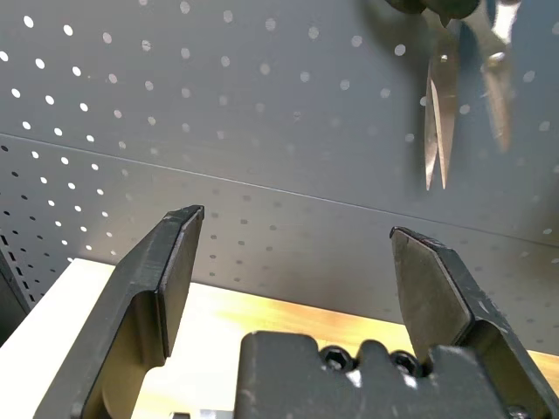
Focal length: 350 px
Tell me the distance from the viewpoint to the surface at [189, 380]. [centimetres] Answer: 25.9cm or so.
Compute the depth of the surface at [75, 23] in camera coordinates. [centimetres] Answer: Approximately 19.4cm.
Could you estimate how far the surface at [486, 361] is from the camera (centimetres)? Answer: Looks like 7.6cm.
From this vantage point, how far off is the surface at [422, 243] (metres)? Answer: Its depth is about 0.104m.
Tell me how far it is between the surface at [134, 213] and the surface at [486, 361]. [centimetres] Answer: approx 26.3cm
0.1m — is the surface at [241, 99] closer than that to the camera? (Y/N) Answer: N.
